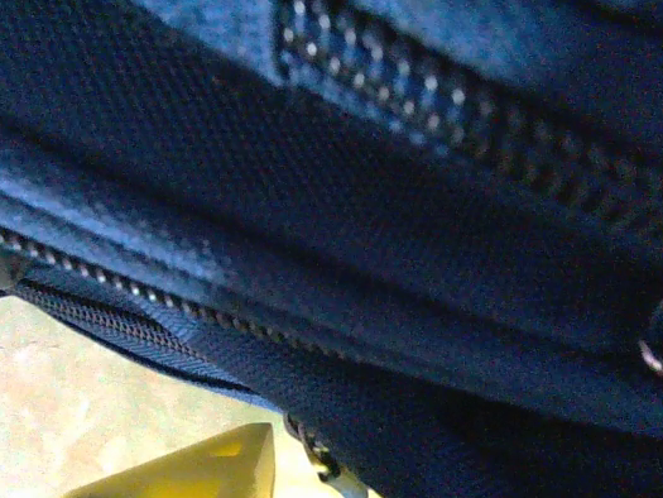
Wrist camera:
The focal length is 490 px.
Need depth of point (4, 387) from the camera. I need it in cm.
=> 17.5cm
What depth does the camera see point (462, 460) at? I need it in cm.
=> 6.2cm
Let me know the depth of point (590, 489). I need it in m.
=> 0.060m
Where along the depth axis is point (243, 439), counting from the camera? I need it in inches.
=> 3.2in
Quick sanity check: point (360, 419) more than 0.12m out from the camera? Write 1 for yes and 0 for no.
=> 0
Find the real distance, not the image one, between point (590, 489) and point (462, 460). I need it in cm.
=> 1.5cm
